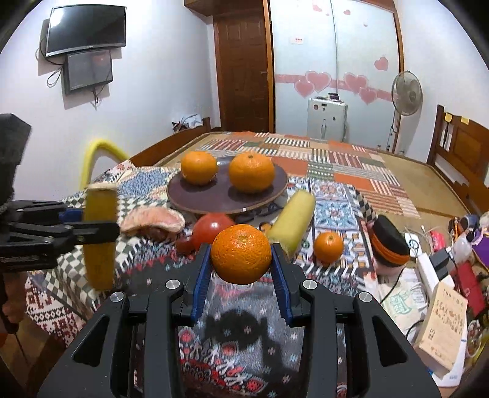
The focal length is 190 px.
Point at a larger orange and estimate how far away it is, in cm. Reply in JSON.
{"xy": [240, 250], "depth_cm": 9.9}
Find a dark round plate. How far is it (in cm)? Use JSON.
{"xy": [218, 197], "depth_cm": 28.6}
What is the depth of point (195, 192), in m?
0.30
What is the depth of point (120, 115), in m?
1.21
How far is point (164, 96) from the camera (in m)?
1.66
